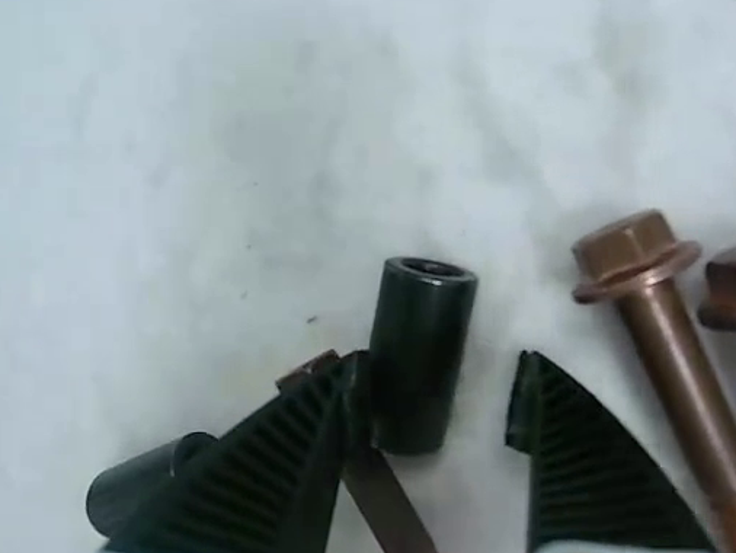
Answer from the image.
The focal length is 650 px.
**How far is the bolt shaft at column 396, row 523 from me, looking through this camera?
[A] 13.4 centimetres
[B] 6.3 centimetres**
A

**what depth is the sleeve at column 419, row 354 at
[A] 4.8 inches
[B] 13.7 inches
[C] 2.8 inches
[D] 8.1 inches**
A

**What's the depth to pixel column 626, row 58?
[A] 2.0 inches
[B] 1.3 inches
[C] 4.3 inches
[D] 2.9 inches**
C

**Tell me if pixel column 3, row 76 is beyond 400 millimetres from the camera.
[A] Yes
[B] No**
B

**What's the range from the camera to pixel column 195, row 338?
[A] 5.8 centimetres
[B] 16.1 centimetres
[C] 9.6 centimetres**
B

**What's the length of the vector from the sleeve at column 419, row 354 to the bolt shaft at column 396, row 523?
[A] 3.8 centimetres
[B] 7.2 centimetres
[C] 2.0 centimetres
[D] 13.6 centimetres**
A

